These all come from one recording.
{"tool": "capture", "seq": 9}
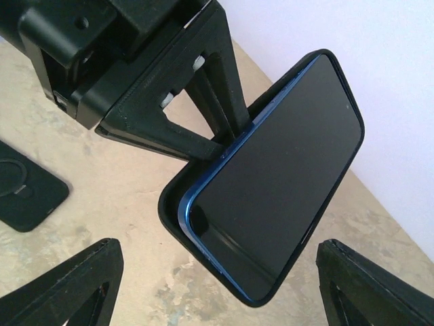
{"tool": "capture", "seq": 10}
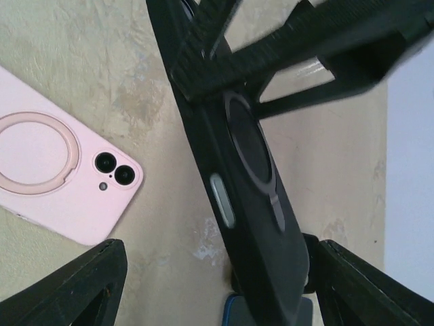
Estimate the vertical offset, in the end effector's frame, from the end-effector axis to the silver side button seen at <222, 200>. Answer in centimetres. 1.8 centimetres up
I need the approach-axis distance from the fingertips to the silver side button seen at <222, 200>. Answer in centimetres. 0.8 centimetres
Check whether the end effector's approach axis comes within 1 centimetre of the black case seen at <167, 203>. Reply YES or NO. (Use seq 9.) NO
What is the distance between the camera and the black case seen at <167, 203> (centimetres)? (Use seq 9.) 12.1 centimetres
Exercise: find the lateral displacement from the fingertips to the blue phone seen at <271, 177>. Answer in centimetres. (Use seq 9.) 2.6 centimetres right
